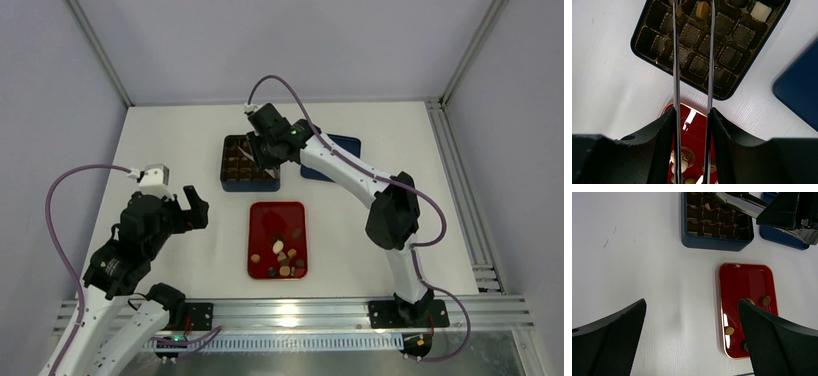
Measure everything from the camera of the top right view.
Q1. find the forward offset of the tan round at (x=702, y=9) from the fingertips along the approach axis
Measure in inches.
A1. 7 inches.

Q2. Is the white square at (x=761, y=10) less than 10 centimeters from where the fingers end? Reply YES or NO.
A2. NO.

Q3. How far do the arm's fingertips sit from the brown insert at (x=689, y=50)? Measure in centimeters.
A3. 15 centimeters.

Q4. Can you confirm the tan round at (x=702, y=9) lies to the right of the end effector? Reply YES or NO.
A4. YES.

